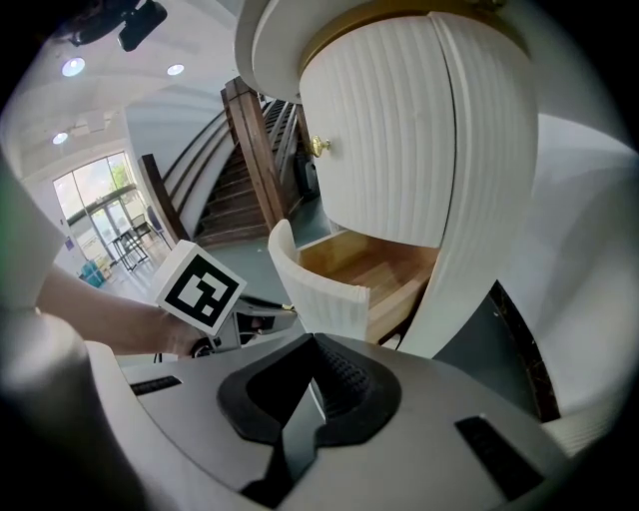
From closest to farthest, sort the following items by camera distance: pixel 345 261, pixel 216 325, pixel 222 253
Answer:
pixel 216 325 < pixel 345 261 < pixel 222 253

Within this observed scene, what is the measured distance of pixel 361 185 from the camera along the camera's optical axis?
150 millimetres

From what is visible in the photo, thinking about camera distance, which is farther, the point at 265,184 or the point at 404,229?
the point at 265,184

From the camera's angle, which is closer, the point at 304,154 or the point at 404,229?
the point at 404,229

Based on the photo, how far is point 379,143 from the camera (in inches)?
4.44

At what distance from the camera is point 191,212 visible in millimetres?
1539

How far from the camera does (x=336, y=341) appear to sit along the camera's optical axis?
0.094 metres

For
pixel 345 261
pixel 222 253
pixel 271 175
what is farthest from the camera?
pixel 222 253

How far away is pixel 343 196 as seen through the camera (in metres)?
0.179

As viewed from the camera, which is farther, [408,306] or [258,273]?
[258,273]

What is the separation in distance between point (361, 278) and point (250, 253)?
1.138 m

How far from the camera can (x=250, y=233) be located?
4.589ft

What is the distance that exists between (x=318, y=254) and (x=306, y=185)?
6.941ft

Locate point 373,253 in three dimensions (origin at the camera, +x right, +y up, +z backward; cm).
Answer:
(15.5, 1.1, -41.0)

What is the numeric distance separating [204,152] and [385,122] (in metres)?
2.807

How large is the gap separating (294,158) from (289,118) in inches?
22.27

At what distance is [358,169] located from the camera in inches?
5.61

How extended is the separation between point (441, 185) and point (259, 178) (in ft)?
3.600

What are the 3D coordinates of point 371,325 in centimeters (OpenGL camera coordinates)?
(6.5, -8.5, -17.0)

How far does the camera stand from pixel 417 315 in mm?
205

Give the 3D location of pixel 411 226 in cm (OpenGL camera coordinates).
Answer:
(9.4, 3.1, -13.7)

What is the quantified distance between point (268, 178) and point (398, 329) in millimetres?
1089

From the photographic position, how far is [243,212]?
1.514m
